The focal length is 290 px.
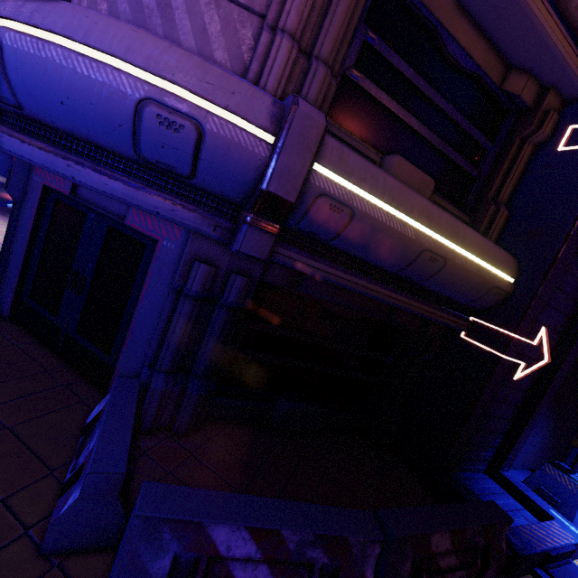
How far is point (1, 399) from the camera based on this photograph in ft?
12.4

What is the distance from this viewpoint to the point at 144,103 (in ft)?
8.90

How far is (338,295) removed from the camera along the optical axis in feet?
17.3

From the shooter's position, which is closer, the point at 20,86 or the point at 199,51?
the point at 20,86

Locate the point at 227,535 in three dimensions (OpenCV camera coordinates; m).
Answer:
(-0.54, 2.16, 2.54)

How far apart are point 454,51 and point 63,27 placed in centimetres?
542

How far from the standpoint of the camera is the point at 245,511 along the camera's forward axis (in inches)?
105

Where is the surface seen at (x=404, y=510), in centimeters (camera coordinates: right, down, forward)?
(139, 267, 348)

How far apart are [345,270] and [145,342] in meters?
3.10

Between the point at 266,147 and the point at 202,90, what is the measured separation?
0.77 metres

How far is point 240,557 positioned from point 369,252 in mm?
3662

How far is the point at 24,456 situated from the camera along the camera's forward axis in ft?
10.6

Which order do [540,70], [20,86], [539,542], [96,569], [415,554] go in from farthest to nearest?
1. [540,70]
2. [539,542]
3. [415,554]
4. [20,86]
5. [96,569]

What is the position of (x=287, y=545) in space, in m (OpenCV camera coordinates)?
(-0.01, 2.40, 2.71)

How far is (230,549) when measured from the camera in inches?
101

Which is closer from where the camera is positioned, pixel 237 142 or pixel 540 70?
pixel 237 142

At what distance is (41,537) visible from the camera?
2625mm

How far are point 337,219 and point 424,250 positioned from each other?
154 cm

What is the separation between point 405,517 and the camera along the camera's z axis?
339 cm

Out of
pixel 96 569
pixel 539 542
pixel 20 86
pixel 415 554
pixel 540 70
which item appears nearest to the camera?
pixel 96 569

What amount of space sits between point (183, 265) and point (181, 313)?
70 centimetres

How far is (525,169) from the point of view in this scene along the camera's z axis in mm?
5719

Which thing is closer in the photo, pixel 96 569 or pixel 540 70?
pixel 96 569
